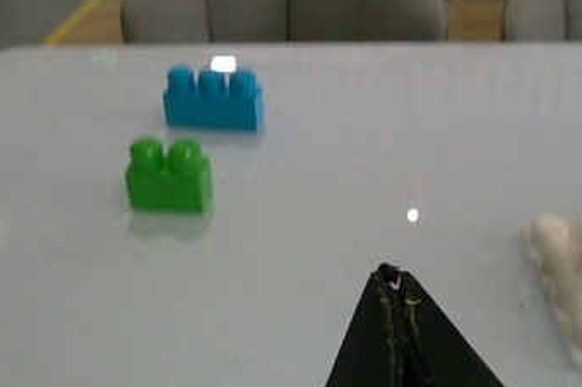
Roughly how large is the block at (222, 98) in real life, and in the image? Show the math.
Actual size ≈ 9.7 cm
Opposite edges: (165, 95), (260, 101)
Size in pixels = √((260 − 165)² + (101 − 95)²) = 95 px
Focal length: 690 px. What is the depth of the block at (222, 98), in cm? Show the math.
Distance = focal length × actual size / size in pixels = 690 × 9.7 / 95 = 70.5 cm
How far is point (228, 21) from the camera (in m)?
1.080
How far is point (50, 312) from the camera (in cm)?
47.0
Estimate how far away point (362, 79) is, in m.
0.820
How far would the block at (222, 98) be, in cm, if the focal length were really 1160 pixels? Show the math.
Distance = focal length × actual size / size in pixels = 1160 × 9.7 / 95 = 118.4 cm
